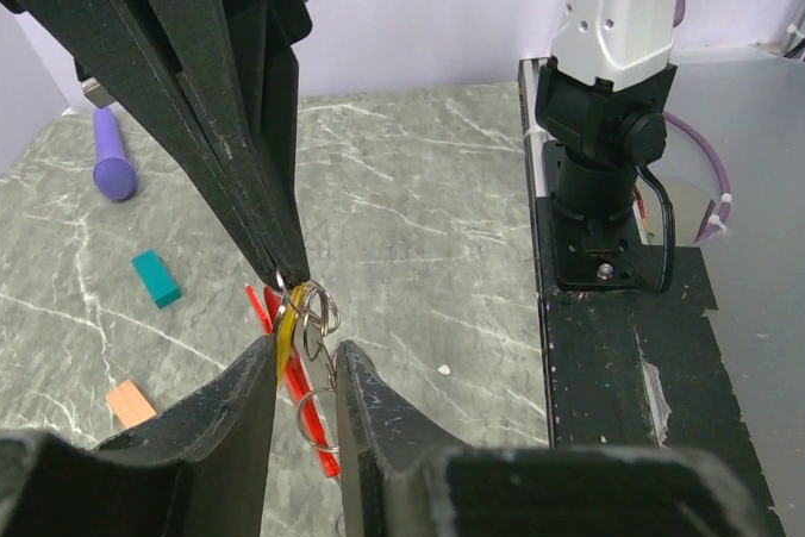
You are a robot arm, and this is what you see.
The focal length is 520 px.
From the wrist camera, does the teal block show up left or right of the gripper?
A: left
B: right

A

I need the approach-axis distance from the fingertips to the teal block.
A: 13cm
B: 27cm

B

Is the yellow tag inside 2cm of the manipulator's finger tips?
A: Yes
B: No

A

